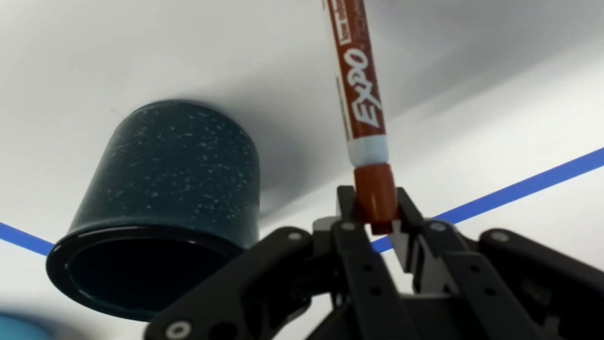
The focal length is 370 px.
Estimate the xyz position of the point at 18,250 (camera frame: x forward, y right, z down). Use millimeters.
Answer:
(323, -246, 70)

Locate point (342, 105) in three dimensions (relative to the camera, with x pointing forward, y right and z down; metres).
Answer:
(0.159, 0.017, -0.028)

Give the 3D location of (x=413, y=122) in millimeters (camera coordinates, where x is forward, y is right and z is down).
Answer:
(241, 72, -31)

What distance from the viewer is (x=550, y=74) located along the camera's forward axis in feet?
0.721

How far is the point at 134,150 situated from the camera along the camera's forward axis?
187mm

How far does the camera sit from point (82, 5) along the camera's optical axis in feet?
0.578

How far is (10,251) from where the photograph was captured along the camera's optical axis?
323mm

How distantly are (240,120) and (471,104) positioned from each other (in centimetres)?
14.6

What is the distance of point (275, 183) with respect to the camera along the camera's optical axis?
27.6 centimetres

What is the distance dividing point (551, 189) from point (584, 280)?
237mm

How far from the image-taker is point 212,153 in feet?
0.650

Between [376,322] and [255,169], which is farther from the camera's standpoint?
[255,169]

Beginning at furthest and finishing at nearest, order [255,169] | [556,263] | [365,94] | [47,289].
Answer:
1. [47,289]
2. [255,169]
3. [365,94]
4. [556,263]

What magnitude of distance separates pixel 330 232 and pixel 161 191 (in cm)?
8.3

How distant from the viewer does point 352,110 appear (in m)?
0.155

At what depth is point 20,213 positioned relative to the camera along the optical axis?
289mm

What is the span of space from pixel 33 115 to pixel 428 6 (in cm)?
23.2

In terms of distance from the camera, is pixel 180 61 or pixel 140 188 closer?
pixel 140 188

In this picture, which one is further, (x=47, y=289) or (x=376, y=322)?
(x=47, y=289)

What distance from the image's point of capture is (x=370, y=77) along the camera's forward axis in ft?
0.510

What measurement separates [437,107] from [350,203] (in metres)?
0.119

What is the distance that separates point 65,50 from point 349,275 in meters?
0.189

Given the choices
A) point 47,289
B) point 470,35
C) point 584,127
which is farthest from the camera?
point 47,289
